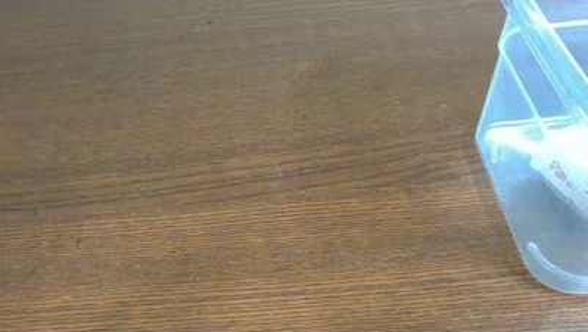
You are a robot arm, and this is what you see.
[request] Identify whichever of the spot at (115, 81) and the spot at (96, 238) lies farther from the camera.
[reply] spot at (115, 81)
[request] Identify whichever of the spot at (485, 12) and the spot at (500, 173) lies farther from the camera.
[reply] spot at (485, 12)
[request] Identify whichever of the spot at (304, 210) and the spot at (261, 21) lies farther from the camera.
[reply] spot at (261, 21)
